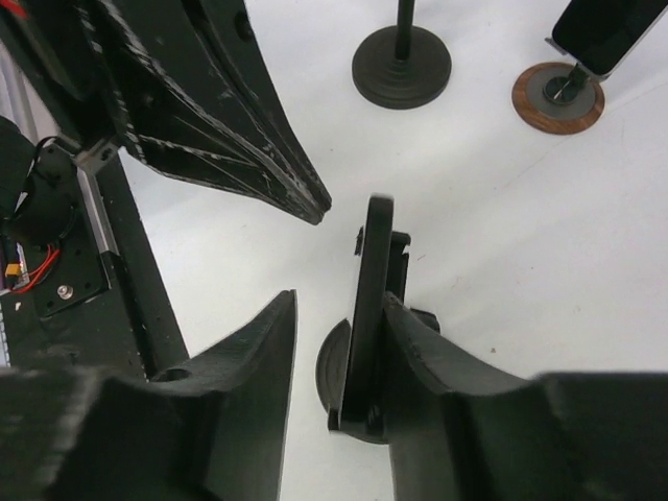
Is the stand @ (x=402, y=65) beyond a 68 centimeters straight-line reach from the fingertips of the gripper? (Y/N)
N.
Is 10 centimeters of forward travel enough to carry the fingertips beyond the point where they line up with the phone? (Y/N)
N.
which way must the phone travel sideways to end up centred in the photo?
Left.
